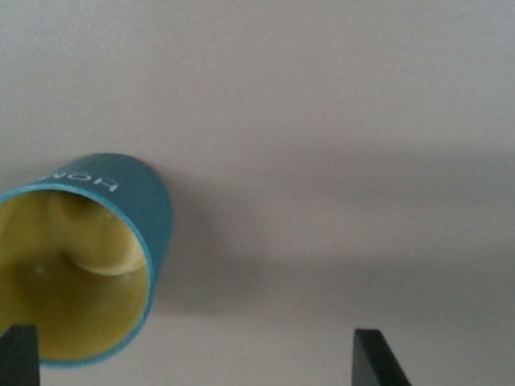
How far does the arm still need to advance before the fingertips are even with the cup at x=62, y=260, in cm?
Approximately 15 cm.
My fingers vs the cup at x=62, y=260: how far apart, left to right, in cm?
Estimate: 9 cm to the left.
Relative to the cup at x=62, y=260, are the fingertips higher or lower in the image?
In the image, the fingertips appear lower than the cup at x=62, y=260.
